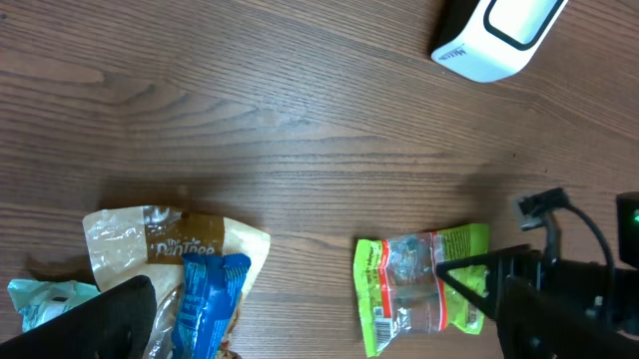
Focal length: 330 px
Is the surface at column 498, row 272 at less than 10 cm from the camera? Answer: nope
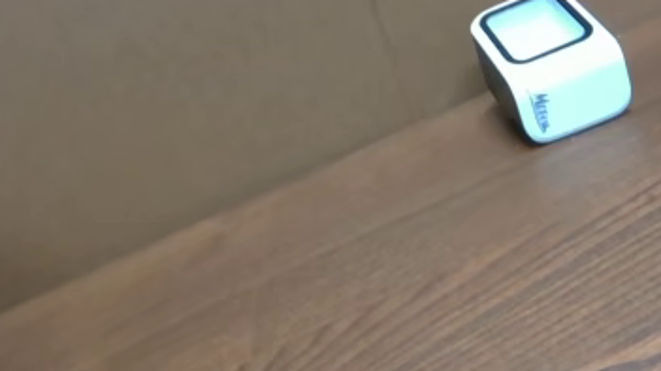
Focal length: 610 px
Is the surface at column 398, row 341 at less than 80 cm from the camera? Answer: yep
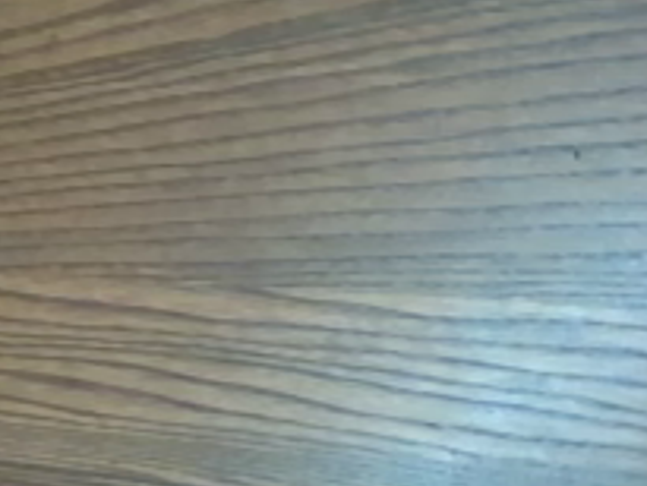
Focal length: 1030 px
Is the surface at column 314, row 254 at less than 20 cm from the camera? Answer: nope
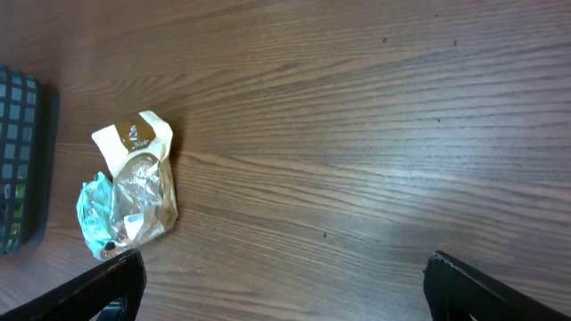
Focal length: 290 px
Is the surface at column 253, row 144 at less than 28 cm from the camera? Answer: nope
